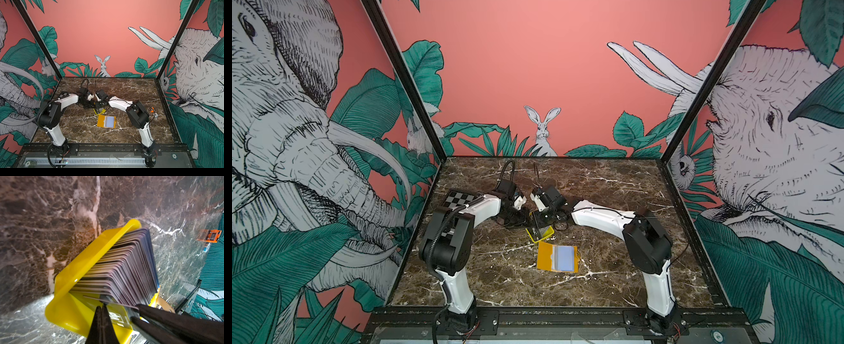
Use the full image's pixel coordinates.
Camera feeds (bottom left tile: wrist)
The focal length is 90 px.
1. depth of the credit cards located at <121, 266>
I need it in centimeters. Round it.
approx. 7 centimeters
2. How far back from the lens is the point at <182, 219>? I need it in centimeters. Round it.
approx. 23 centimeters
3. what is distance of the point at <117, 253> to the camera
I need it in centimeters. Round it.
approx. 8 centimeters
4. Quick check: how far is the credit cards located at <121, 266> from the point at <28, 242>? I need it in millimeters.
approx. 76 millimeters
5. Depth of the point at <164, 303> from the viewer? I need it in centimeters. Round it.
approx. 26 centimeters
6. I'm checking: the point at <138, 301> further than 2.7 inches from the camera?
yes
